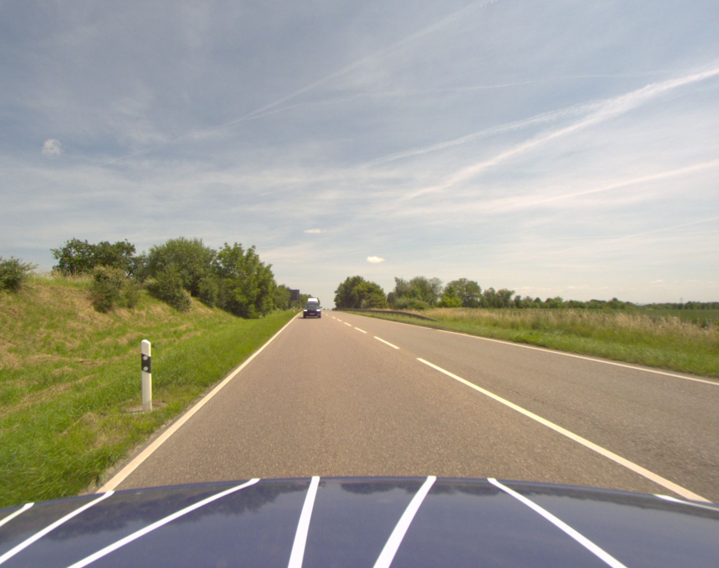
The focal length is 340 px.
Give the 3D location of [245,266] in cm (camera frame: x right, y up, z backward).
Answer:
(-1179, 175, -3369)

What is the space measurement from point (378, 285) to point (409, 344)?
57.7 m

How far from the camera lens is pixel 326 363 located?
9242 mm

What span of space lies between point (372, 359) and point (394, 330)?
9.53 metres

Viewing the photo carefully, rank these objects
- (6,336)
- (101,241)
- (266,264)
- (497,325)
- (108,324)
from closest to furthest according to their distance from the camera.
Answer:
(6,336)
(108,324)
(497,325)
(266,264)
(101,241)

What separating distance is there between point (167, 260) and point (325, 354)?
2883cm

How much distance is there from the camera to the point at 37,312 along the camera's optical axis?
9556 millimetres

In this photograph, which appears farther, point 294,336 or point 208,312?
point 208,312

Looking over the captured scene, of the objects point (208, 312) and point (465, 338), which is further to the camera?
point (208, 312)

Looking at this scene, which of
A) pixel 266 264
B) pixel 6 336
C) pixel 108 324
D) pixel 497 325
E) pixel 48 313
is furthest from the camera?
pixel 266 264

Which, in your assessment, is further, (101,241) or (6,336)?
(101,241)

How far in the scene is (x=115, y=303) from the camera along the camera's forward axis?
43.4 ft

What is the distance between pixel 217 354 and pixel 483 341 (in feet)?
31.2

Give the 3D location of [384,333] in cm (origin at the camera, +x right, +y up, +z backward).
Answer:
(110, -252, -1747)

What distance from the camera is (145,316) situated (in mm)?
15322

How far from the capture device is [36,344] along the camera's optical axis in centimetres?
810

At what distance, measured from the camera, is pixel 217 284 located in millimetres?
29975

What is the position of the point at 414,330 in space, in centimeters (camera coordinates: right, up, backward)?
(275, -250, -1872)

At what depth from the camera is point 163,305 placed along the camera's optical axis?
1878 cm

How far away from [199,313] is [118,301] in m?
9.86

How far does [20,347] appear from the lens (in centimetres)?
765

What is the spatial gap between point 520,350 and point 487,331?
5.30 metres

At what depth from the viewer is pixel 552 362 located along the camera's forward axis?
352 inches
